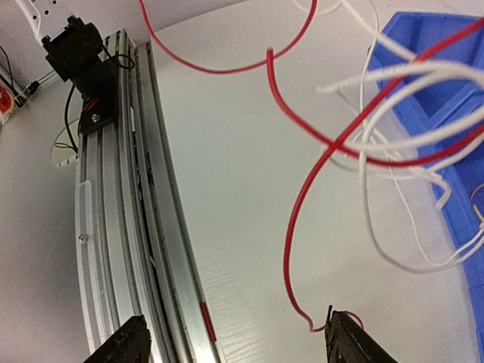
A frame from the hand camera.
[INFO] L/R offset to the metal rail at <140, 199> (inches): left 4.5
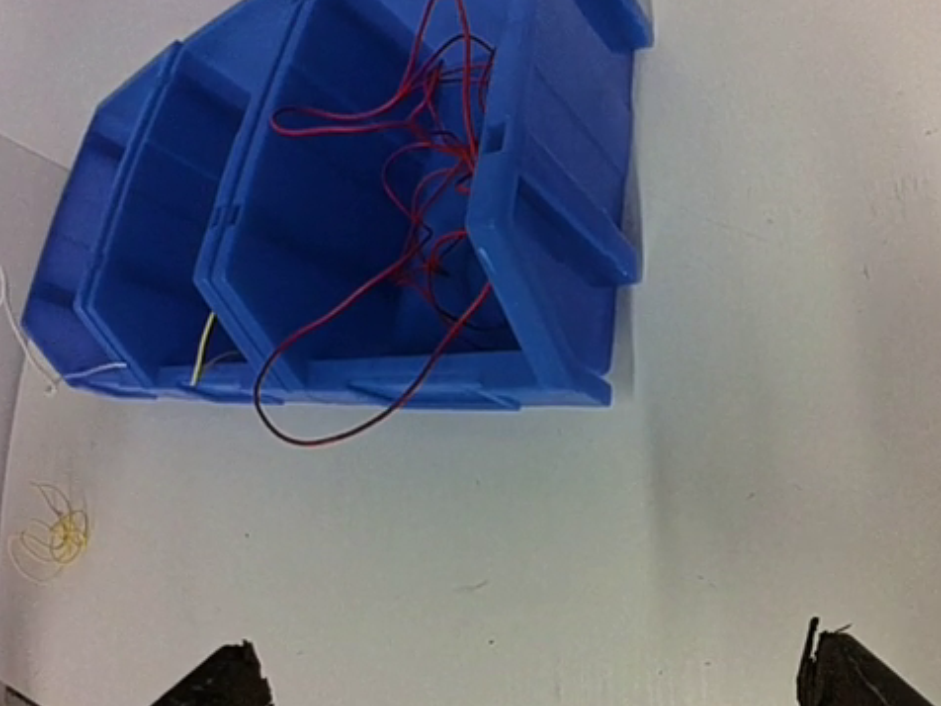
[INFO] L/R offset to the blue bin at <554, 234> (inches): right 0.4
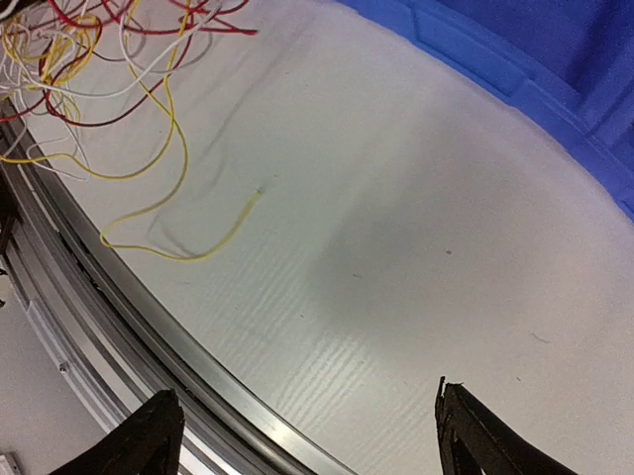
[INFO] L/R offset to the metal rail at <119, 317> (inches): left 6.2
